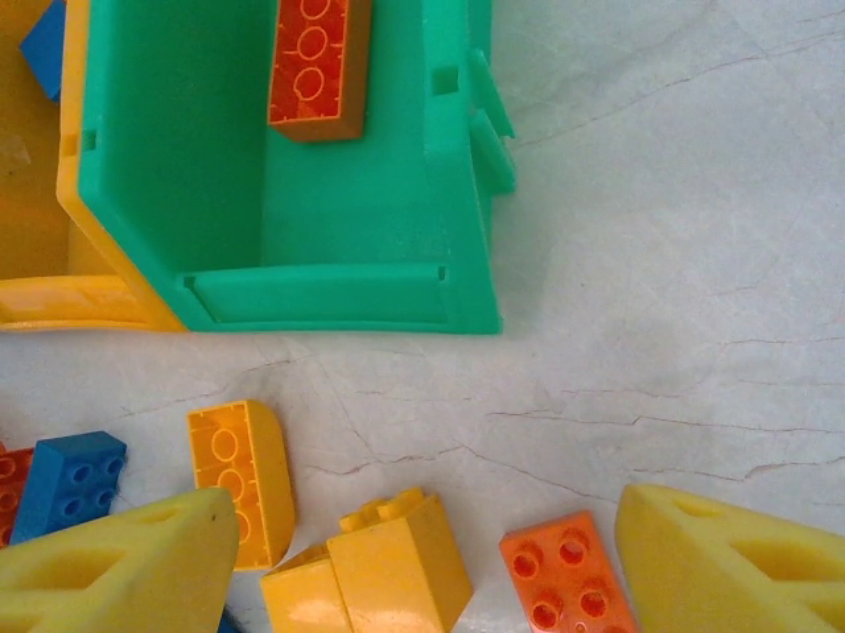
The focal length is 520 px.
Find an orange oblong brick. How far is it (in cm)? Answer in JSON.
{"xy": [317, 66], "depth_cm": 19.7}
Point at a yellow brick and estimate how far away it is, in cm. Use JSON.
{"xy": [396, 571], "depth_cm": 16.4}
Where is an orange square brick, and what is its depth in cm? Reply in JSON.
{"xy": [563, 572], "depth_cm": 16.6}
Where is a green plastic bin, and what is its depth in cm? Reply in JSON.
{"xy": [330, 284], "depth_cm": 16.4}
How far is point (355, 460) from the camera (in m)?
0.207
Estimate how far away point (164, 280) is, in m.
0.178
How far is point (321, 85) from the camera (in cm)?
19.4
